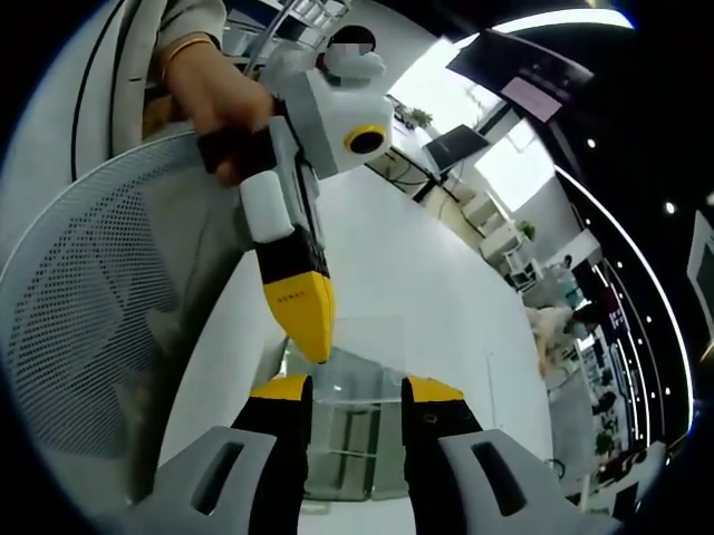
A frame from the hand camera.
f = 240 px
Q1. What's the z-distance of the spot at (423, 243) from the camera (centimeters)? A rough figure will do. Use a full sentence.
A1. The spot at (423, 243) appears at a camera distance of 62cm.

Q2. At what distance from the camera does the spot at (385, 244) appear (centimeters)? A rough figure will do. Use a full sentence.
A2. From where the picture was taken, the spot at (385, 244) is about 50cm away.

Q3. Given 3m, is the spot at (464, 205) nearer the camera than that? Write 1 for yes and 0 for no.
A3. 0

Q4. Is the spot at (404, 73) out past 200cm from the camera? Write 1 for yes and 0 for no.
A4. 1

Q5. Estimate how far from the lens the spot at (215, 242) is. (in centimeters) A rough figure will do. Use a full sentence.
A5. From the viewpoint of this photo, the spot at (215, 242) is 24cm away.

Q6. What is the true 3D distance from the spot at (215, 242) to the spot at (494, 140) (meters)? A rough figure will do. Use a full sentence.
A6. distance from the spot at (215, 242) to the spot at (494, 140) is roughly 5.22m

